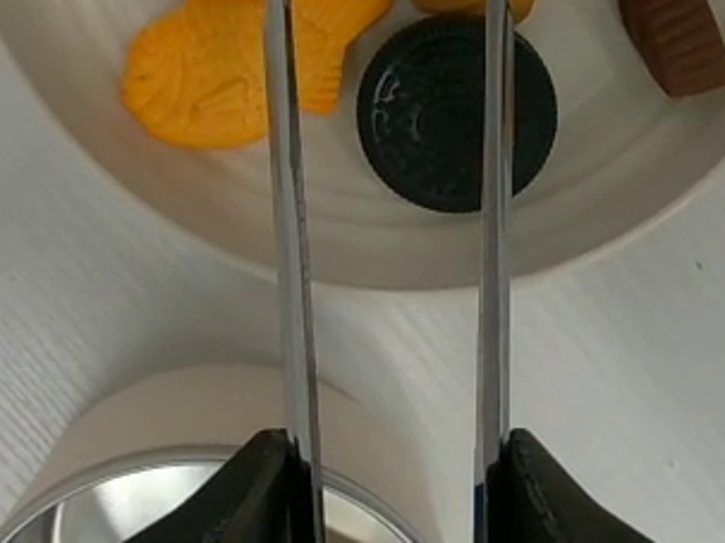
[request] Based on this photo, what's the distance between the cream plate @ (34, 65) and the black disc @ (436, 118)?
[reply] 9.0cm
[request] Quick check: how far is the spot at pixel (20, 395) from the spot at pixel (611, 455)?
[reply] 16.5cm
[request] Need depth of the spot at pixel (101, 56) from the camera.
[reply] 22.2cm
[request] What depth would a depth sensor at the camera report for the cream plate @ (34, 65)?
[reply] 20.9cm
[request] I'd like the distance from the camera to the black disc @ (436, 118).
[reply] 21.7cm
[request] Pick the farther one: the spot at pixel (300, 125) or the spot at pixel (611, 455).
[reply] the spot at pixel (611, 455)
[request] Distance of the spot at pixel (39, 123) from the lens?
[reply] 23.3cm
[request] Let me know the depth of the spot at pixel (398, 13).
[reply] 22.6cm
